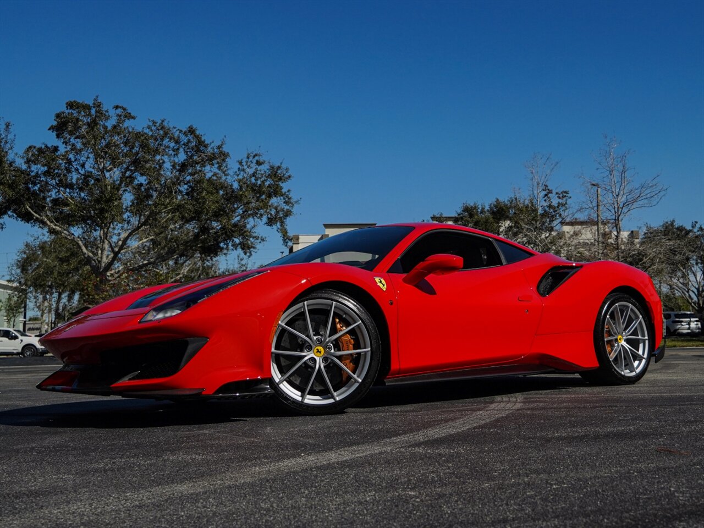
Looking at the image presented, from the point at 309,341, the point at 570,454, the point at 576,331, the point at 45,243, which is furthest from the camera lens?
the point at 45,243

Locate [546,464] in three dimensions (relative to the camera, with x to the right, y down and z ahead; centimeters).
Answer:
(68, 71, 242)

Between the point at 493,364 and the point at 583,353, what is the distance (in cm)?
99

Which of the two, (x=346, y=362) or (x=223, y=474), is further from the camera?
(x=346, y=362)

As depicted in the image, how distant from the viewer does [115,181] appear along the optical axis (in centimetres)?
2602

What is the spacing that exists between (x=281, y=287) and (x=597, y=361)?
2794 millimetres

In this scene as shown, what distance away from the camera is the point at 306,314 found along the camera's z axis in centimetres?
381

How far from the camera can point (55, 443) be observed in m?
3.03

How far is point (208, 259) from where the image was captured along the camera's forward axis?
1180 inches

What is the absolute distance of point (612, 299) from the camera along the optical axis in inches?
216

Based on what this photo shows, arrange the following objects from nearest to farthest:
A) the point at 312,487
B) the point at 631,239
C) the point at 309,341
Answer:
the point at 312,487
the point at 309,341
the point at 631,239

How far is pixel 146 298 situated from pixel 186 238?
82.7 ft

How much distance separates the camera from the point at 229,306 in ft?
11.8

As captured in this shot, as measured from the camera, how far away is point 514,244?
5.28 metres

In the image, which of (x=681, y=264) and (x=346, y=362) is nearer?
(x=346, y=362)

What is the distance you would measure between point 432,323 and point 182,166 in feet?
79.2

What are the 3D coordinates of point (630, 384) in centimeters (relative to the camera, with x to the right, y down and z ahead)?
(222, 96, 546)

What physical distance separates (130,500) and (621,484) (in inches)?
58.6

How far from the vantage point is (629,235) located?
25.7 m

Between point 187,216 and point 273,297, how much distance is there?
76.7 feet

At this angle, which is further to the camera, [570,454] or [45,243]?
[45,243]

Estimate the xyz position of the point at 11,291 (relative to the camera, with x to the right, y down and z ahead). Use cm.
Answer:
(-3369, 269, 6788)

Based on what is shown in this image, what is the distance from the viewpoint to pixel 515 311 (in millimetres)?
4727
